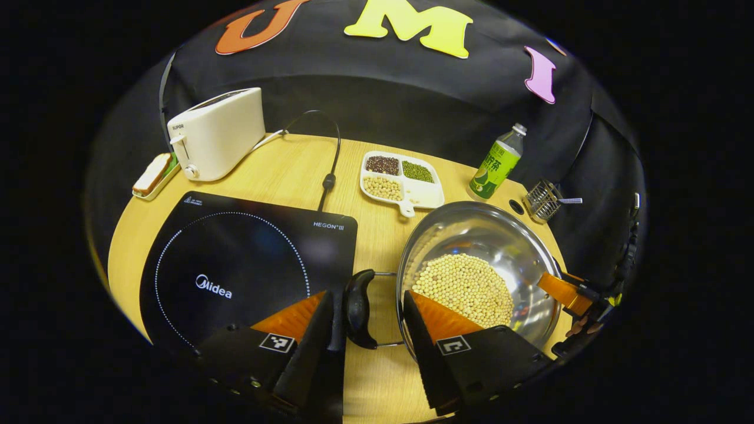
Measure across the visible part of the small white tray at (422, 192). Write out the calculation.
True size ≈ 15.4 cm
Opposite edges: (359, 176), (443, 194)
Apparent size = sqrt((443 - 359)^2 + (194 - 176)^2) = 86 px
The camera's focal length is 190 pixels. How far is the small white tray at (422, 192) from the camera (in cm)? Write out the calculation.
Distance = focal length * true size / apparent size = 190 * 15.4 / 86 = 34.0 cm
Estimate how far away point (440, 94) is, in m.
0.401
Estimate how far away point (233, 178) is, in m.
0.266
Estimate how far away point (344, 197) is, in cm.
28.6
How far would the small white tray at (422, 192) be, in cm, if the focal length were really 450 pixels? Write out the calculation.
Distance = focal length * true size / apparent size = 450 * 15.4 / 86 = 80.6 cm
